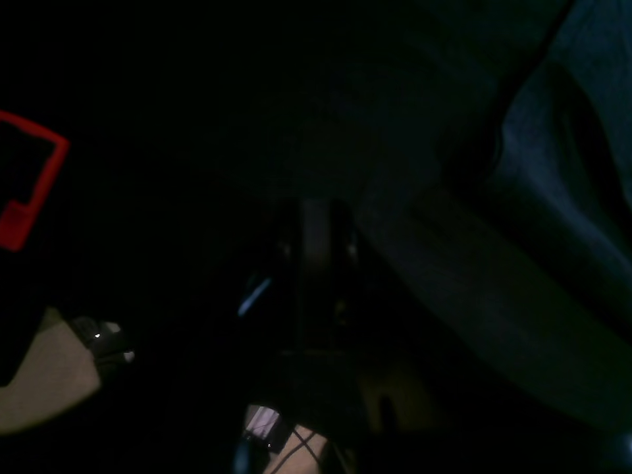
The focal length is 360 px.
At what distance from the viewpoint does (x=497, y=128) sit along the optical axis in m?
0.230

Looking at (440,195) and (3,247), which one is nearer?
(3,247)

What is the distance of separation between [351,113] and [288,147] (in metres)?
0.042

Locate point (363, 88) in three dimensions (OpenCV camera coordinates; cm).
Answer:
(2.7, -8.5, 20.5)

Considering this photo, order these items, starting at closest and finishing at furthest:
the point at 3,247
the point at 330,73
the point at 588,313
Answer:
the point at 3,247
the point at 330,73
the point at 588,313

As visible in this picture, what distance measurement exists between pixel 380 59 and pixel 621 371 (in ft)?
0.966

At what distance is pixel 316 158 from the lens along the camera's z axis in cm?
19.9

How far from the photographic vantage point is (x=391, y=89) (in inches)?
8.27

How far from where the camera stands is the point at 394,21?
20.9 centimetres

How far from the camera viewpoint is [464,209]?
0.744 ft

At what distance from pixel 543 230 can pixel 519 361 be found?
0.091m

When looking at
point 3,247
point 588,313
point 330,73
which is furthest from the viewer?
point 588,313

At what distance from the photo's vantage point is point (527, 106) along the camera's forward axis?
23.6cm

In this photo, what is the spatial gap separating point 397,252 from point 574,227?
13.8 cm

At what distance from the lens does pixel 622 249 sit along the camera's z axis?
0.269 metres

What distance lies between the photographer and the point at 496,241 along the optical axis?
235 mm

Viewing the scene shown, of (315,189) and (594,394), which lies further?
(594,394)

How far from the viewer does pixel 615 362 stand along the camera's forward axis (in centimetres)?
27.3

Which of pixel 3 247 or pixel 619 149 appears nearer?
pixel 3 247

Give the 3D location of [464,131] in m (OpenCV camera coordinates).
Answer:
(0.092, -0.065, 0.224)

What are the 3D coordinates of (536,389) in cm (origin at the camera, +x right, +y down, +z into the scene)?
(15.5, 10.7, 25.2)

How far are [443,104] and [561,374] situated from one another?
20.9 cm

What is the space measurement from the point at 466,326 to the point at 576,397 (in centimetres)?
11.5
